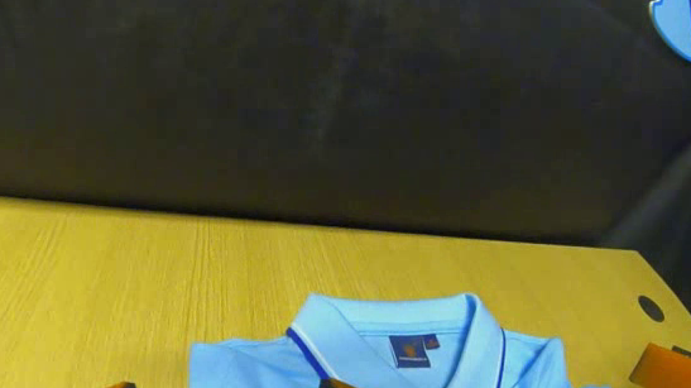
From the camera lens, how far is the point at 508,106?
31.3cm

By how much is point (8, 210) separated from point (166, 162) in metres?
0.15

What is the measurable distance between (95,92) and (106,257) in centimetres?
13.3

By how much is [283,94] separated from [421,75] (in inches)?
4.02

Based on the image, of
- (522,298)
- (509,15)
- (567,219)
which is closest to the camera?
(509,15)

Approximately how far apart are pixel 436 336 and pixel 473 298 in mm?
49

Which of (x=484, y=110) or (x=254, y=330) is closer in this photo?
(x=254, y=330)

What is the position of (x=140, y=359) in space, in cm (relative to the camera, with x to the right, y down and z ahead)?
(-10.8, 10.4, 18.3)

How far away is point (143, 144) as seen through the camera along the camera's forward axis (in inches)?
10.28

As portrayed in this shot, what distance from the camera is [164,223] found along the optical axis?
0.30m

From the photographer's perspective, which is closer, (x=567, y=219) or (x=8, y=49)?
(x=8, y=49)

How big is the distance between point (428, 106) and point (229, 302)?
0.22m

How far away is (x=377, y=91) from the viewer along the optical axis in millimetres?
285

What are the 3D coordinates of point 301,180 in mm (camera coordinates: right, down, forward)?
(-35, -13, 321)

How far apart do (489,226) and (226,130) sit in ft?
0.92

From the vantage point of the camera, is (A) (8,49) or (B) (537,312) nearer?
(A) (8,49)

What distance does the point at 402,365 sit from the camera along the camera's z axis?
240 mm

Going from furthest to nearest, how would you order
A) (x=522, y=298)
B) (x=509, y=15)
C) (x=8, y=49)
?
(x=522, y=298), (x=509, y=15), (x=8, y=49)

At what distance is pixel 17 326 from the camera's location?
165 mm

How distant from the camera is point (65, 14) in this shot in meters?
0.18

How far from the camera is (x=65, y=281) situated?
8.29 inches

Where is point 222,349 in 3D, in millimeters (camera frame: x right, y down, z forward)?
(-64, 97, 199)

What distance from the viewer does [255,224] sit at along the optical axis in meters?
0.33
